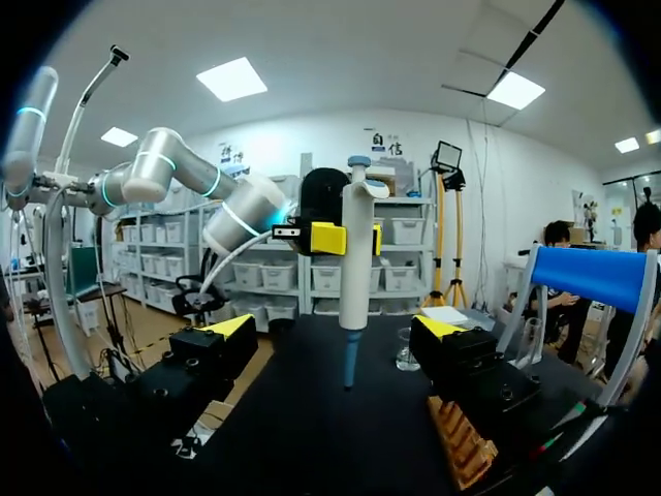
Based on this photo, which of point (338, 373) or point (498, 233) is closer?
point (338, 373)

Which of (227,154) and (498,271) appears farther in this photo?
(227,154)

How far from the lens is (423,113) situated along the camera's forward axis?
2292mm

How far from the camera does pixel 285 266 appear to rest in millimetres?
1932

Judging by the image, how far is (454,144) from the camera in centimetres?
225.1

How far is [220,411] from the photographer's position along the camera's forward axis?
34.04 inches

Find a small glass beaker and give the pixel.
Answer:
(408, 352)

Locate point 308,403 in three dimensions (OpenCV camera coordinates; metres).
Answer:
(-0.045, 0.277, 0.294)

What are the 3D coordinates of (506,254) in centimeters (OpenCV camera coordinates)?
(223.2, 18.0, 218.1)

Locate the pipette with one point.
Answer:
[356, 259]

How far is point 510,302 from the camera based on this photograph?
5.630 ft

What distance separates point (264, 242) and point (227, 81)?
1741 mm

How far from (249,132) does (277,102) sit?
1.948ft

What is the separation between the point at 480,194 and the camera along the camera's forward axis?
2.21 meters

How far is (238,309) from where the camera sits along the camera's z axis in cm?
192.7

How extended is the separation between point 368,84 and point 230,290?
275.2cm

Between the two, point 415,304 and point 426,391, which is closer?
point 426,391

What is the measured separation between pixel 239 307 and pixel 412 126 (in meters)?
2.83

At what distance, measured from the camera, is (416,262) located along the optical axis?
2.23 meters
